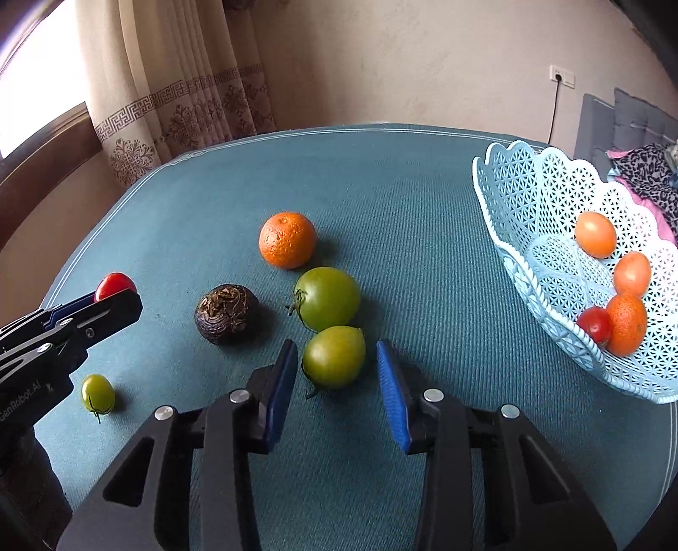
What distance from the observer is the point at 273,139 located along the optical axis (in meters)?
0.387

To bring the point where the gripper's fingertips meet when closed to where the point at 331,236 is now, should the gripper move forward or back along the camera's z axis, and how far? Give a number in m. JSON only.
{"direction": "forward", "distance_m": 0.067}

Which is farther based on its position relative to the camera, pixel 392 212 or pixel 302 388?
pixel 392 212

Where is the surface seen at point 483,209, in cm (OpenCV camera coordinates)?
(6.8, -3.3, 10.3)

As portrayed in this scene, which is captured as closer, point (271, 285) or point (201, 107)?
point (271, 285)

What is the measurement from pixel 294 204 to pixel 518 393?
22.9 centimetres

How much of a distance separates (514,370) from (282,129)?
1.486 meters

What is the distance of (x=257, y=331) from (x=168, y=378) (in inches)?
2.79

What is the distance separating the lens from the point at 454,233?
183 millimetres

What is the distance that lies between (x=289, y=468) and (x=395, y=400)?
6.6cm

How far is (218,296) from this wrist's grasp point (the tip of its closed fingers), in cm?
7.5

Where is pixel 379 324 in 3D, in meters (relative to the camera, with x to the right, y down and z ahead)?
(0.024, 0.025, 0.144)

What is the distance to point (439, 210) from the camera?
202 mm

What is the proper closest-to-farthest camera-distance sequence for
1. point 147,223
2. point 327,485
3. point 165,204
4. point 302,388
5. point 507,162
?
1. point 327,485
2. point 302,388
3. point 507,162
4. point 147,223
5. point 165,204

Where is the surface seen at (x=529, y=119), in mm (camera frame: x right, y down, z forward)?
(1006, -836, 874)

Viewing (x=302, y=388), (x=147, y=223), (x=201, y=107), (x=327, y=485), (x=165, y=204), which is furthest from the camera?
(x=201, y=107)

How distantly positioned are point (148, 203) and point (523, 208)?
455 mm

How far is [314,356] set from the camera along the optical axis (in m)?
0.112

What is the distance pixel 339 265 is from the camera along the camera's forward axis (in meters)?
0.176

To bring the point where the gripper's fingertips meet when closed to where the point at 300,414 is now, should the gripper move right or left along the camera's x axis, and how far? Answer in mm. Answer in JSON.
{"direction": "left", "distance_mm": 19}

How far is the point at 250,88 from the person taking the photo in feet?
3.171

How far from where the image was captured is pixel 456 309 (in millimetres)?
141

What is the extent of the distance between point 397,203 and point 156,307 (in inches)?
8.72

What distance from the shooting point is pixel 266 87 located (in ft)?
3.311

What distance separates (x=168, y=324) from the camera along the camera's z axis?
0.163 m

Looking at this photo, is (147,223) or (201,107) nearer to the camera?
(147,223)

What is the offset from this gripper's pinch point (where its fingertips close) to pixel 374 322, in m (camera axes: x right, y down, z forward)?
(0.021, -0.013, 0.016)
